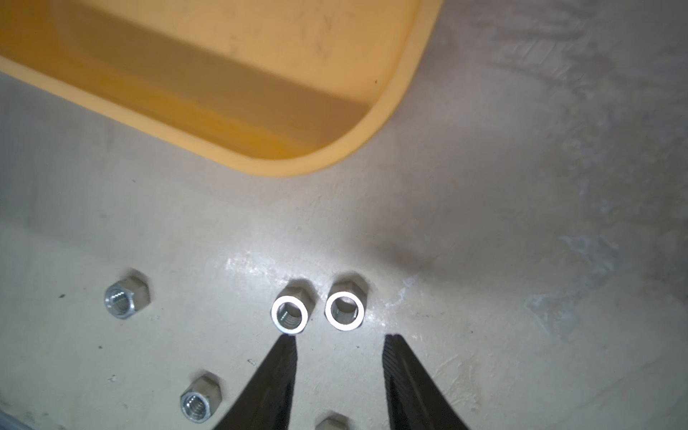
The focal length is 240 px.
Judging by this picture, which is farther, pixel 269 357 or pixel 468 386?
pixel 468 386

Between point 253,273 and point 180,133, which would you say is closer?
point 180,133

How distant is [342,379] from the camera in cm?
16.5

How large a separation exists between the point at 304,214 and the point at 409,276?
0.247 feet

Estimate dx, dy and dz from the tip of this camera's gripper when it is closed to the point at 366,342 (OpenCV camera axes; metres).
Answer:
(0.016, 0.029, 0.064)

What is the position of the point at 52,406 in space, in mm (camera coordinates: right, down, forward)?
(-248, 156, 208)

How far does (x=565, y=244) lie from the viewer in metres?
0.135

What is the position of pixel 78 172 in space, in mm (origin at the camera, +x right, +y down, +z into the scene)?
(-194, -28, 178)

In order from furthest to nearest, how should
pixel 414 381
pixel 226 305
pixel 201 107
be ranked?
pixel 226 305 > pixel 201 107 > pixel 414 381

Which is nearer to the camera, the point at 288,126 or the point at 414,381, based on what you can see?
the point at 414,381

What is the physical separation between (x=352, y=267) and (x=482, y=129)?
0.105 meters

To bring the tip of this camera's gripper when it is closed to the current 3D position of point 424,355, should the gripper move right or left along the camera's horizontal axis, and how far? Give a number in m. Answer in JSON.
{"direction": "right", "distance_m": 0.053}

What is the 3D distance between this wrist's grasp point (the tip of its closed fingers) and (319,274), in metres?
0.067

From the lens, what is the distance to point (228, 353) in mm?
176

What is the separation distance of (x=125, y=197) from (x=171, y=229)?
0.134ft

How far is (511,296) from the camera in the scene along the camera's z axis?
142 mm

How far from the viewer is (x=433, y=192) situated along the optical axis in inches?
5.60

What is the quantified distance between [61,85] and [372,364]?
7.97 inches

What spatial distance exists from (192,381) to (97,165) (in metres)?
0.165

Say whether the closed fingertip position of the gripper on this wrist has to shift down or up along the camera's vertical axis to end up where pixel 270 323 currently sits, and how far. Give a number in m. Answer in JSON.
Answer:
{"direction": "down", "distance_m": 0.021}

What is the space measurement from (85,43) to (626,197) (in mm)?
336

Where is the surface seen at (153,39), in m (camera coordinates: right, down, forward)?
(-0.118, -0.102, 0.153)

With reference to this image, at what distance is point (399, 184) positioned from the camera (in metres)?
0.145

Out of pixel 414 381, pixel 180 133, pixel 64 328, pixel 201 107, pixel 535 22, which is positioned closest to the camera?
pixel 414 381

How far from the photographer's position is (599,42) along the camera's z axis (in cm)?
12.1

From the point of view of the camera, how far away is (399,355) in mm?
81

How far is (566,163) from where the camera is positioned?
5.12 inches
